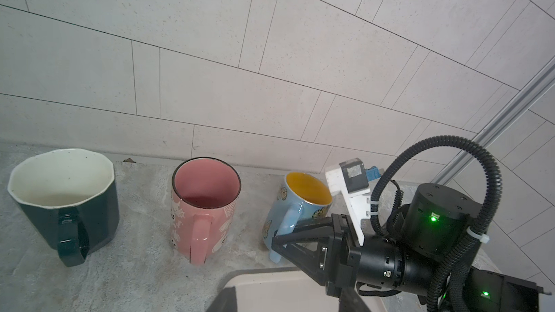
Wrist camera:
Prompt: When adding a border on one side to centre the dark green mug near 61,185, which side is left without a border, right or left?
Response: Right

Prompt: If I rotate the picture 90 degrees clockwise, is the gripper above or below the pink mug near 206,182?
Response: Below

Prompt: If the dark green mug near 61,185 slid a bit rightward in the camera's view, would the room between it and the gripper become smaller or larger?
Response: Smaller

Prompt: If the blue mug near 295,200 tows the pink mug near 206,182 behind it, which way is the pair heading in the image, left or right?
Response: Right

